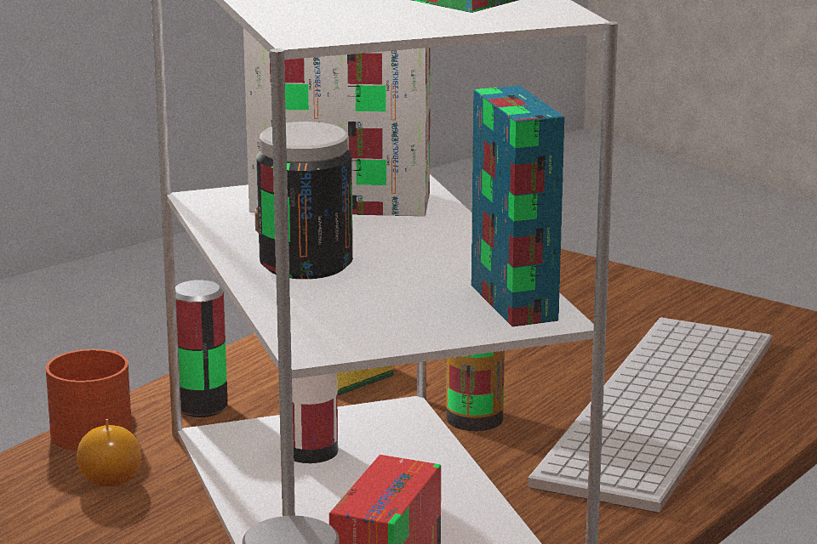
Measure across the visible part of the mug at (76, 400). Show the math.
Real size ≈ 8.1 cm
Endpoints: (47, 402), (130, 397)
Size in the image = √((130 - 47)² + (402 - 397)²) = 83 px
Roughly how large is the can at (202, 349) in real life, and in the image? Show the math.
Real size ≈ 14.1 cm
Endpoints: (199, 280), (205, 417)
Size in the image = √((205 - 199)² + (417 - 280)²) = 137 px
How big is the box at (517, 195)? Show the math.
Real size ≈ 19.5 cm
Endpoints: (515, 326), (519, 85)
Size in the image = √((519 - 515)² + (326 - 85)²) = 241 px
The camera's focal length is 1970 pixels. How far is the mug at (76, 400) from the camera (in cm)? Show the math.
Distance = focal length · real size / size in the image = 1970 · 8.1 / 83 = 192.3 cm
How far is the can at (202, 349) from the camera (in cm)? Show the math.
Distance = focal length · real size / size in the image = 1970 · 14.1 / 137 = 202.8 cm
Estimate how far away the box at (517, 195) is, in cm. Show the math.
Distance = focal length · real size / size in the image = 1970 · 19.5 / 241 = 159.4 cm
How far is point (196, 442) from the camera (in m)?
1.949
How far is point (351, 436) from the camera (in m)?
1.961
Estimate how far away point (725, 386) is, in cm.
205.1
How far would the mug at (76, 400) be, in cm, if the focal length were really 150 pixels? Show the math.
Distance = focal length · real size / size in the image = 150 · 8.1 / 83 = 14.6 cm
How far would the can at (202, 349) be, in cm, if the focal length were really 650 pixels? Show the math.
Distance = focal length · real size / size in the image = 650 · 14.1 / 137 = 66.9 cm
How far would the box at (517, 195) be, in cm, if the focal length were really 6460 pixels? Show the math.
Distance = focal length · real size / size in the image = 6460 · 19.5 / 241 = 522.7 cm
